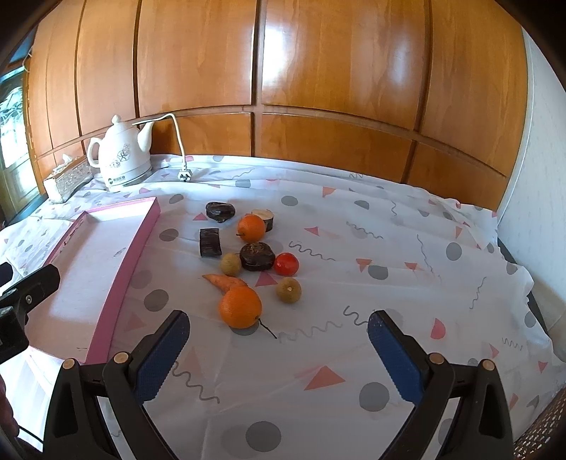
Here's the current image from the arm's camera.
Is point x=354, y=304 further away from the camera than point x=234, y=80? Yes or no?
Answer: No.
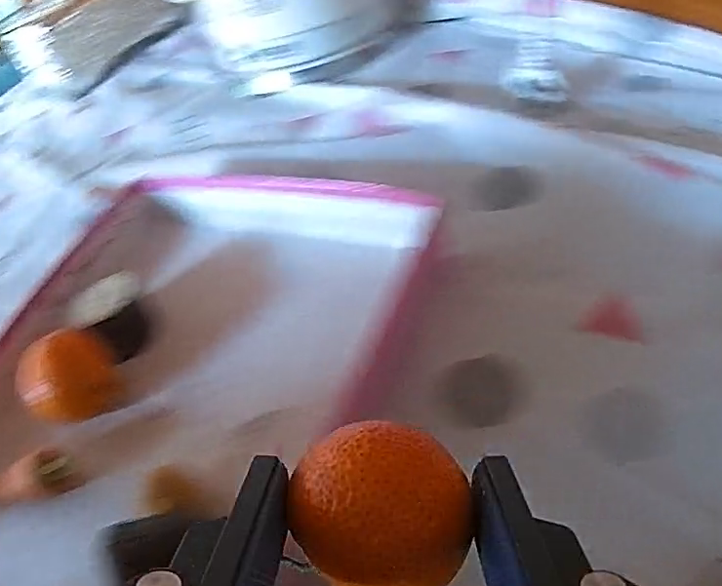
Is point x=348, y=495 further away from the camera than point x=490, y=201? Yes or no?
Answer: No.
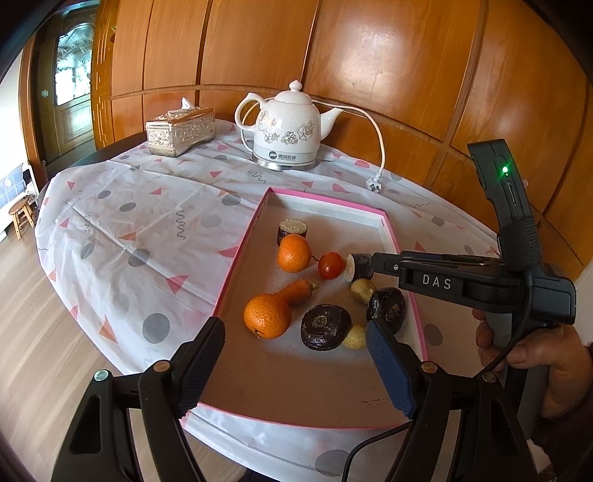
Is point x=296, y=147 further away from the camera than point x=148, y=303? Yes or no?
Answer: Yes.
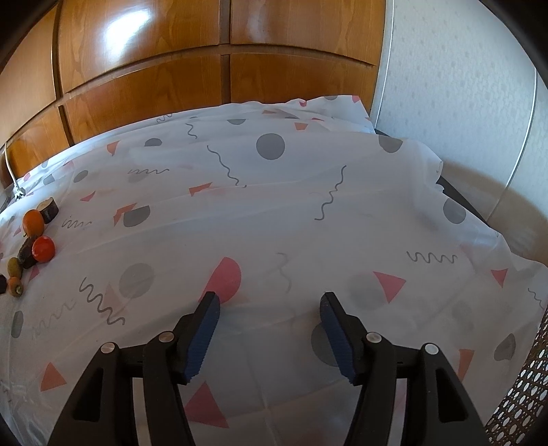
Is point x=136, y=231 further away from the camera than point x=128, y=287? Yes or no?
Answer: Yes.
